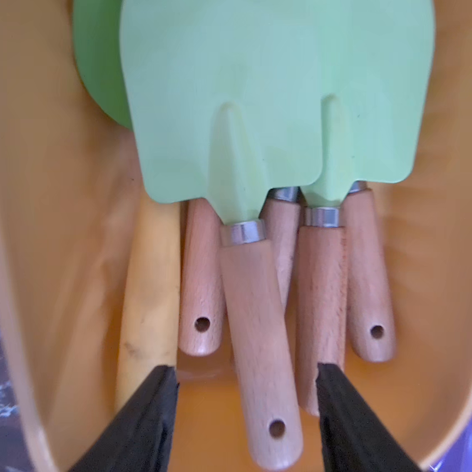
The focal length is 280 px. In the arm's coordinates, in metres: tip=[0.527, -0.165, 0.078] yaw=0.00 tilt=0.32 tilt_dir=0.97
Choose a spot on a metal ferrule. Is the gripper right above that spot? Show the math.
Metal ferrule: pixel (323, 216)
Going straight down, the gripper lands at: (232, 323)
Gap right in the picture ~ 0.040 m
Gap up in the picture ~ 0.045 m
Picture right, in the arm's axes = (cos(yaw), sin(yaw)) = (cos(0.00), sin(0.00)) = (1.000, 0.000)
Picture up, in the arm's axes = (-sin(yaw), cos(yaw)) = (0.000, 1.000)
Move = gap right * picture right + gap up * picture up = 0.040 * (1.000, 0.000) + 0.045 * (0.000, 1.000) = (0.040, 0.045) m
Target = tip + move = (0.527, -0.165) + (0.040, 0.045) = (0.567, -0.120) m
Length of the move = sqrt(0.040**2 + 0.045**2) = 0.060 m
Lined up (within 0.02 m)? 0.060 >= 0.02, so no
